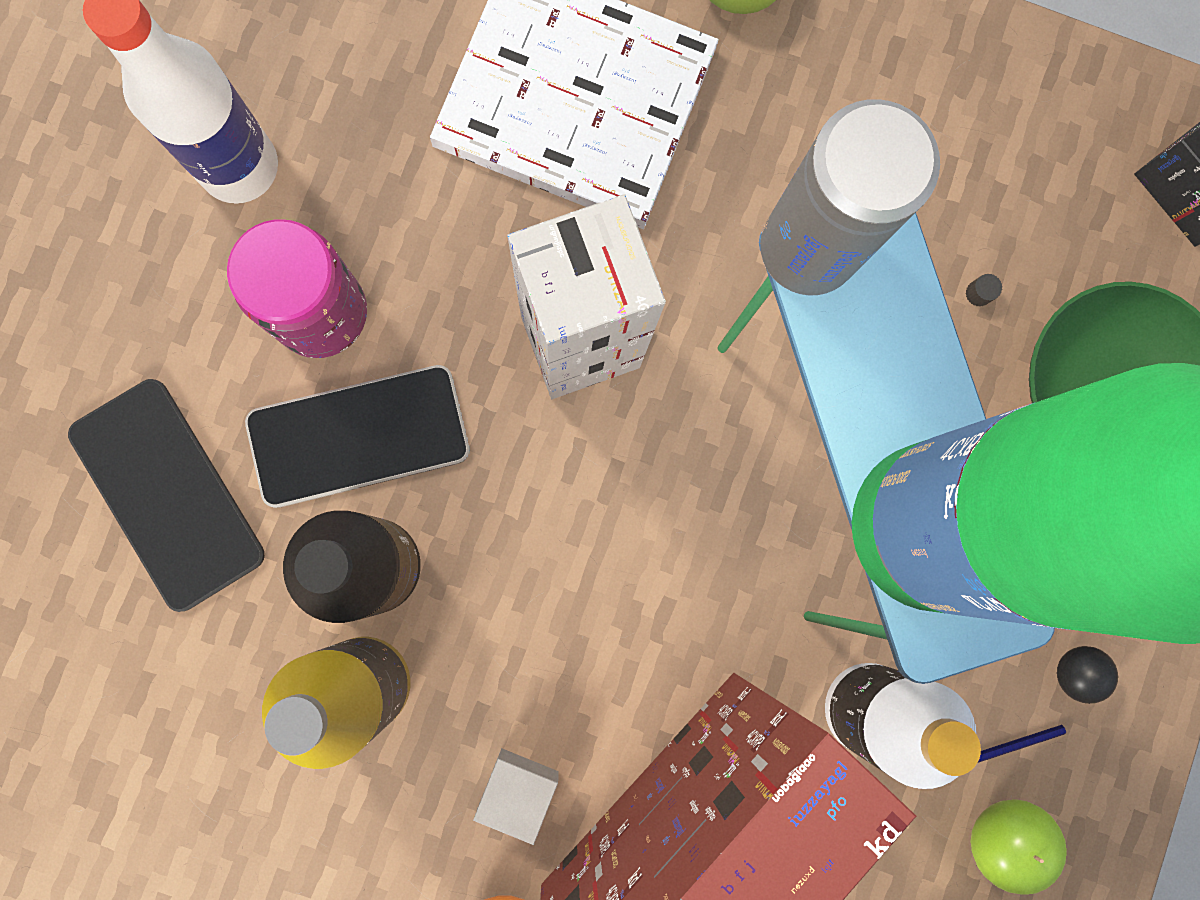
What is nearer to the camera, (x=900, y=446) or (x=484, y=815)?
(x=900, y=446)

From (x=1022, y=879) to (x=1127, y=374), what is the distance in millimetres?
509

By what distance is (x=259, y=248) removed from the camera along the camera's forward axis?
0.698 meters

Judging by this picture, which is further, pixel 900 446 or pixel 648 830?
pixel 648 830

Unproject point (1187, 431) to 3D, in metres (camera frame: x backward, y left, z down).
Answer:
(-0.315, -0.166, -0.005)

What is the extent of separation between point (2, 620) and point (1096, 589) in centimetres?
72.9

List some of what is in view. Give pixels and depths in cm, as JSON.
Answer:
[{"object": "phone", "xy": [166, 495], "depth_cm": 79.1}]

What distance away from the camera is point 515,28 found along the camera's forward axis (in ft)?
2.695

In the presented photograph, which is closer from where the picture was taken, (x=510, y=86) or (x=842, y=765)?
(x=842, y=765)

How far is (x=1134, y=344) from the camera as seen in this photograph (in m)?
0.829

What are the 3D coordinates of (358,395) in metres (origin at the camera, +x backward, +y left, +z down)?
(-0.802, 0.173, -0.039)

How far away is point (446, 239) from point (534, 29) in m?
0.167

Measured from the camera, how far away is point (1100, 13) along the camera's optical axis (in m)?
1.778

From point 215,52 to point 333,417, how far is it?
0.291 metres

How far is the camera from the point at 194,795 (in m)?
0.779

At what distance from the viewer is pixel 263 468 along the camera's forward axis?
795 mm

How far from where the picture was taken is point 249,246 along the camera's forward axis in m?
0.698

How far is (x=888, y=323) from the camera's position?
591mm
